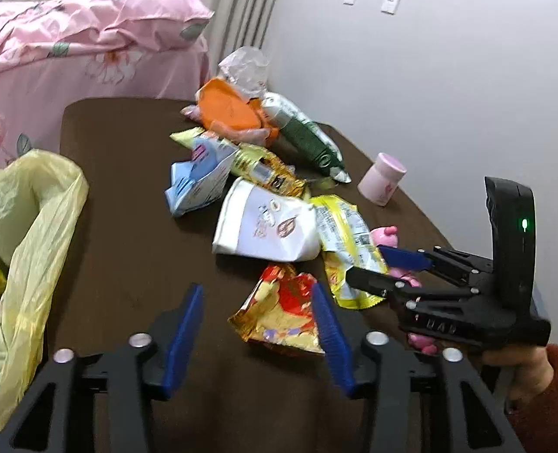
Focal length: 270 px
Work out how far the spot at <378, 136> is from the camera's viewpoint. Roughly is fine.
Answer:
About 1008 mm
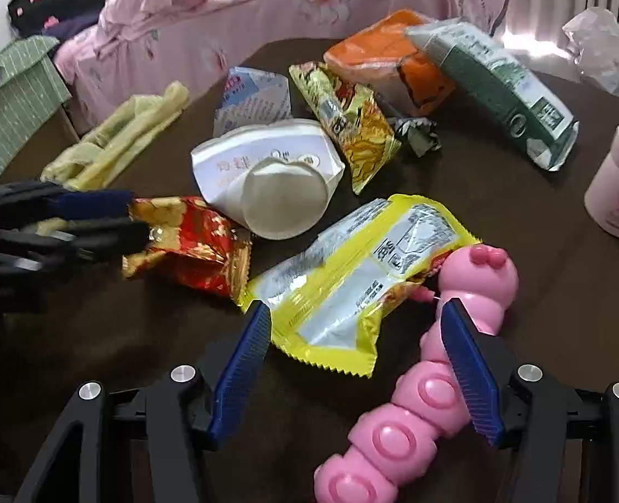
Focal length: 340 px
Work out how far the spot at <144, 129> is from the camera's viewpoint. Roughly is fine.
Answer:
About 267 mm
